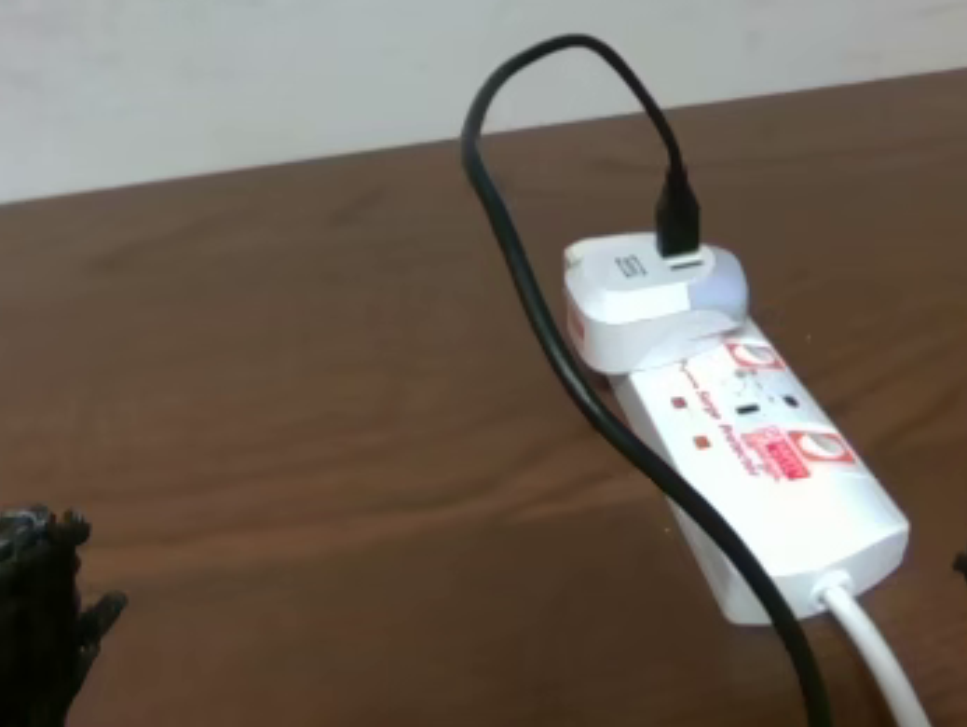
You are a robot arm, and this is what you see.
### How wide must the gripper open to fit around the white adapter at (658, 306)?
About 4.3 cm.

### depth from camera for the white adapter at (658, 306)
About 33.8 cm.

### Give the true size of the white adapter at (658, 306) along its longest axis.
About 7.1 cm.

